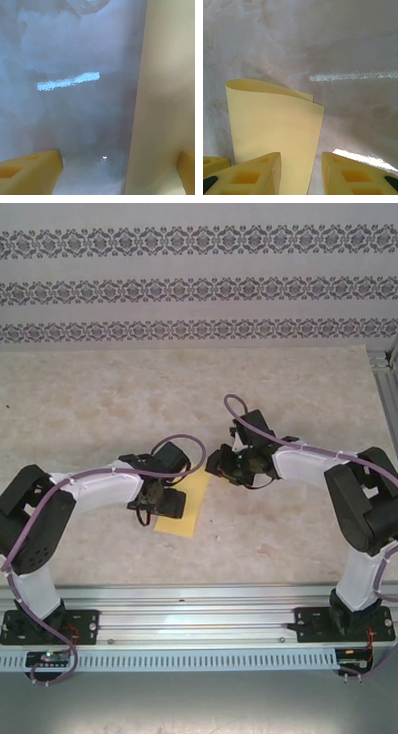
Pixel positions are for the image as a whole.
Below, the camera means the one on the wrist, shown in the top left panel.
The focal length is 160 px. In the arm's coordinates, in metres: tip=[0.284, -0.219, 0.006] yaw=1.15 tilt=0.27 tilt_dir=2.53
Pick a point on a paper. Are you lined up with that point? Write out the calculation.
Paper: pixel (194, 81)
Spot straight below the gripper: (119, 157)
Error right in the image ≈ 0.039 m
Error up in the image ≈ 0.045 m
Image right, in the arm's axes = (cos(yaw), sin(yaw)) = (cos(1.15), sin(1.15)) = (0.408, 0.913)
Image up, in the arm's axes = (-sin(yaw), cos(yaw)) = (-0.913, 0.408)
Move = error right * image right + error up * image up = 0.039 * (0.408, 0.913) + 0.045 * (-0.913, 0.408) = (-0.025, 0.054) m
Target = tip + move = (0.284, -0.219) + (-0.025, 0.054) = (0.259, -0.165) m
Length of the move = sqrt((-0.025)^2 + 0.054^2) = 0.060 m
Lined up (within 0.02 m)? 0.060 >= 0.02, so no
